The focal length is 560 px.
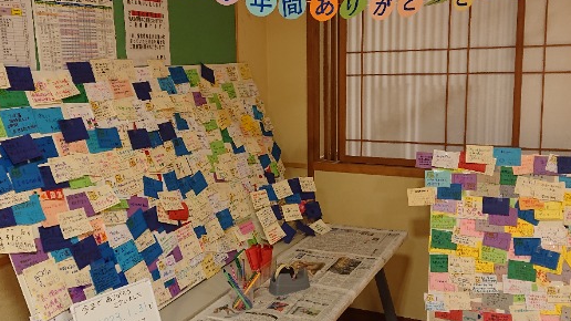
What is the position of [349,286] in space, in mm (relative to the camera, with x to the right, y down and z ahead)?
(256, 509, 2288)

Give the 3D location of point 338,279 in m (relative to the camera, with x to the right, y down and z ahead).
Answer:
(0.22, 0.50, 2.36)

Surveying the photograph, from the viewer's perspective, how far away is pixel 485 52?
307cm

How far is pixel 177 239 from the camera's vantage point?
90.2 inches

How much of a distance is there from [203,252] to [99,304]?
718mm

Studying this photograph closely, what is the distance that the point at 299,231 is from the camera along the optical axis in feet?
10.0

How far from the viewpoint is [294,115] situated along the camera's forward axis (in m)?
3.49

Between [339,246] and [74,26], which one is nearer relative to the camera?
[74,26]

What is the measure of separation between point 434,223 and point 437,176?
0.23m

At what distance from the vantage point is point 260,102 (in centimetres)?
328

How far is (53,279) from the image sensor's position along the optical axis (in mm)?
1731

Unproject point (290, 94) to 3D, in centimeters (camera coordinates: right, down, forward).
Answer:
(3, -41, 349)

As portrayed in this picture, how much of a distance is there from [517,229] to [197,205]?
4.94 feet

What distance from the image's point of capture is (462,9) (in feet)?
10.0

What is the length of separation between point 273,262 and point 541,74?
5.60 feet

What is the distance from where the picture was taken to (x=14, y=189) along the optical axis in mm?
1711

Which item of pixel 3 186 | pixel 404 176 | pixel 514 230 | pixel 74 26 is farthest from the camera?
pixel 404 176

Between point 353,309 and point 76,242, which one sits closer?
point 76,242

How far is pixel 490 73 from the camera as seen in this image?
121 inches

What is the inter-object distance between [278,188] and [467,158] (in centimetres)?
98

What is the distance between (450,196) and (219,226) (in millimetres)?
1147

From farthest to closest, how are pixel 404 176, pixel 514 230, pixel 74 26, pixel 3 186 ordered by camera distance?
pixel 404 176 → pixel 514 230 → pixel 74 26 → pixel 3 186
